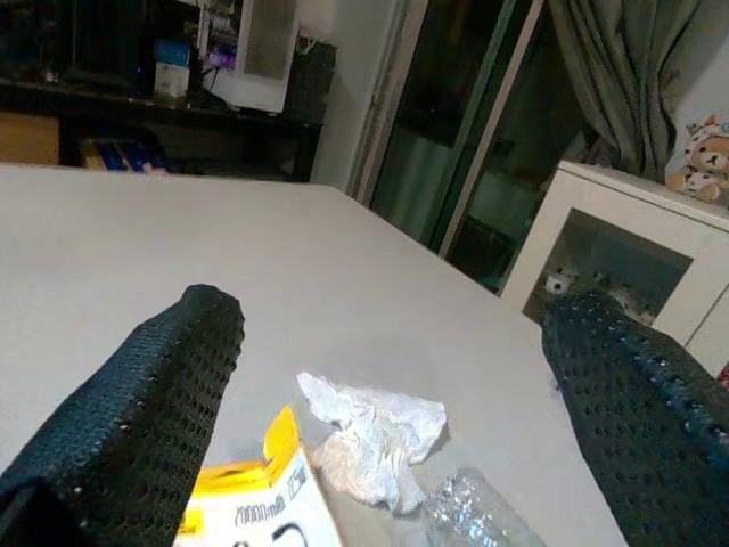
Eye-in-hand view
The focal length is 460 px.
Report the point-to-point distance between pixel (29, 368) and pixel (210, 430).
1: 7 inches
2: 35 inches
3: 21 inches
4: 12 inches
4
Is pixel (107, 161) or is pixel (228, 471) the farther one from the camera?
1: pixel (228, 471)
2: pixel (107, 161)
2
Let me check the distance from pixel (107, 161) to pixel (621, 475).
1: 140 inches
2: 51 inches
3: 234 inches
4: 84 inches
2
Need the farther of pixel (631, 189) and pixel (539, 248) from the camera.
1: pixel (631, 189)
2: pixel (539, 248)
2
